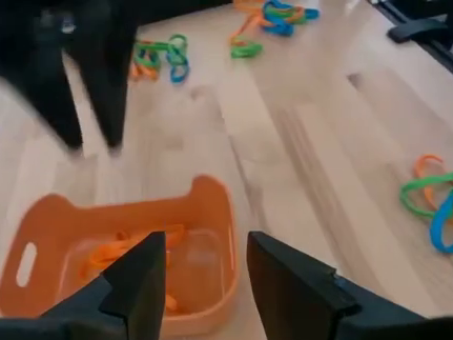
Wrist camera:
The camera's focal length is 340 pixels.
what depth is the orange basket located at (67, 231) at
Measure in millimeters.
=> 277
How far should the hand move laterally to line up with the orange basket in millimeters? Use signs: + is left.
=> 100
